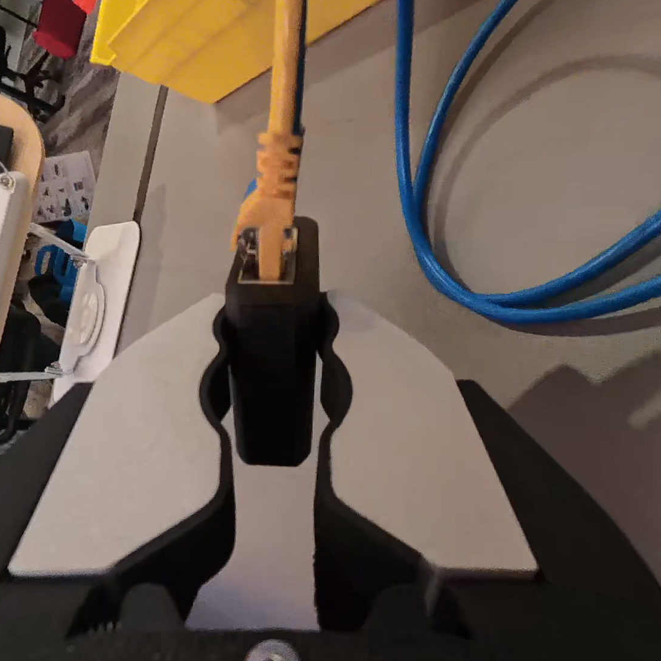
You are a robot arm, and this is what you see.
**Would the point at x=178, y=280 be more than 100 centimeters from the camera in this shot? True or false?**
False

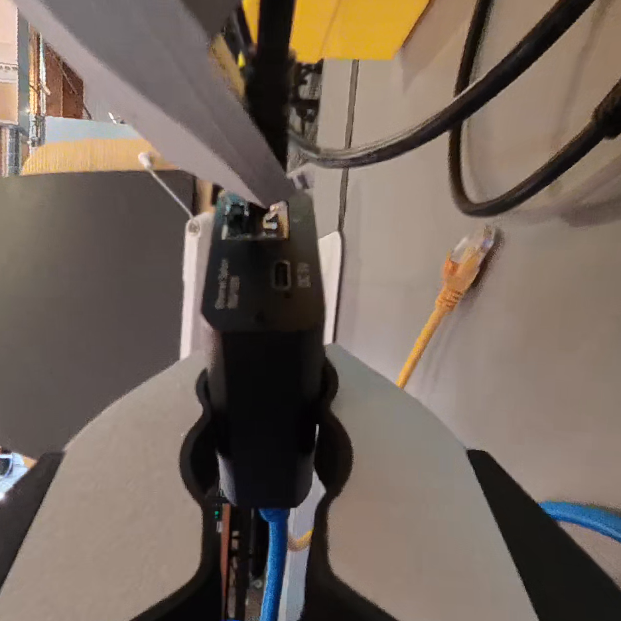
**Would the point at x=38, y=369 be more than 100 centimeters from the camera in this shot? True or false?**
False

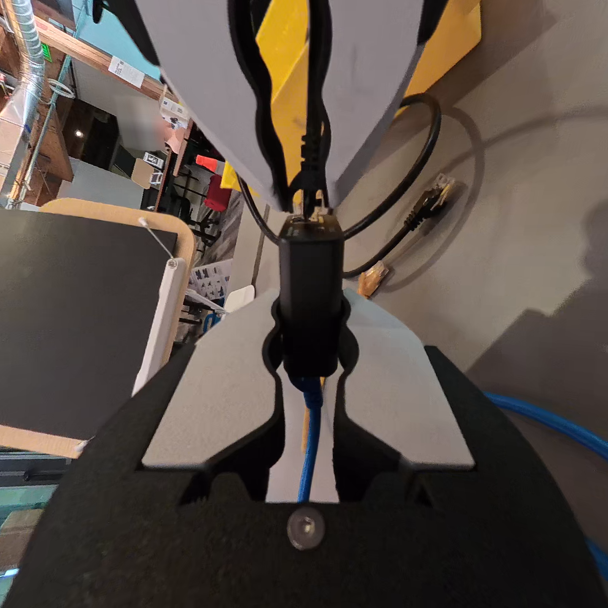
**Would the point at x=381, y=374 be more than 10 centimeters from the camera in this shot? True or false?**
False

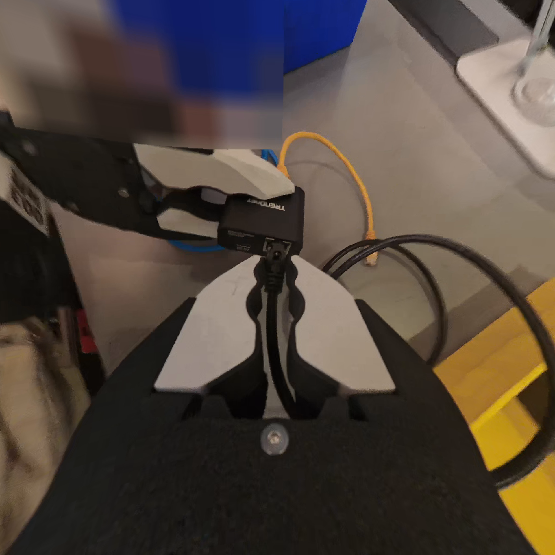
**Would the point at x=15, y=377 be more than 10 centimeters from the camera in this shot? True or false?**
True

